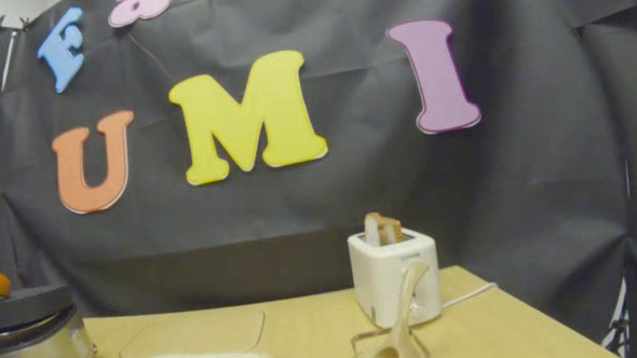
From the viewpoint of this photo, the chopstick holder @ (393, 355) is 0.369 meters away.
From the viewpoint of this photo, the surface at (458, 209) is 0.788 meters away.
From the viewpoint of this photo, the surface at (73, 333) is 0.398 meters away.
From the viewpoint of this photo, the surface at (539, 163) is 0.731 meters away.
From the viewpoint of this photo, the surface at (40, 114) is 0.950 meters away.
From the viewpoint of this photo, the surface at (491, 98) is 0.751 meters away.
